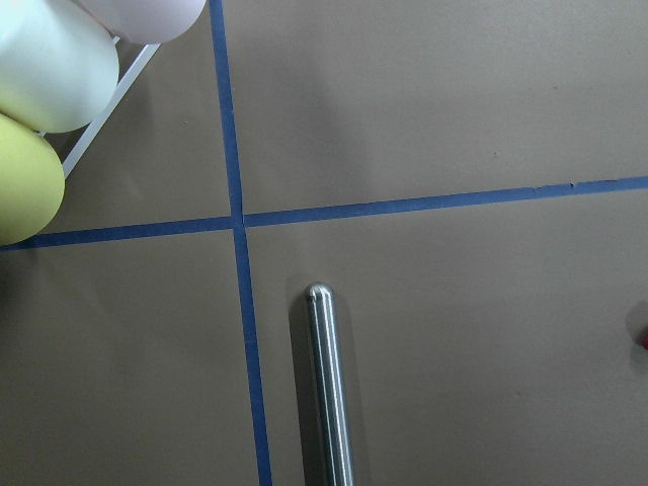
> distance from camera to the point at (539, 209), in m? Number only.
0.373
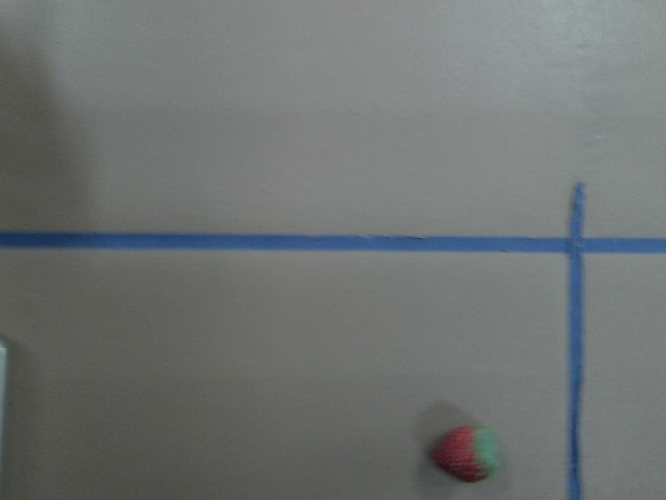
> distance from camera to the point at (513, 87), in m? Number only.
0.301
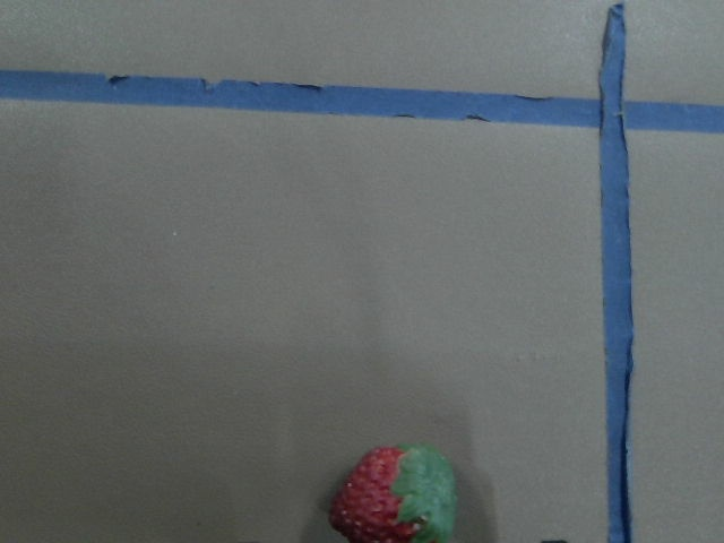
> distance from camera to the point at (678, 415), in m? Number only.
0.170
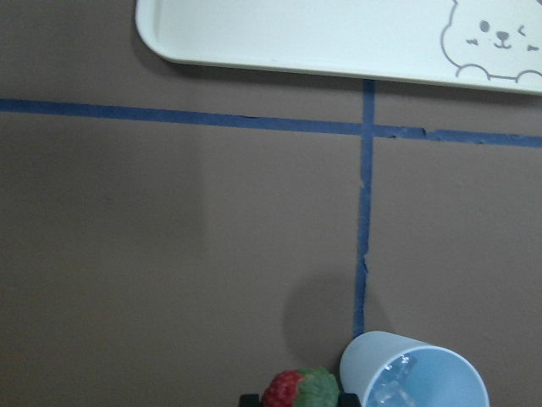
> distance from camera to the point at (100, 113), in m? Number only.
0.301
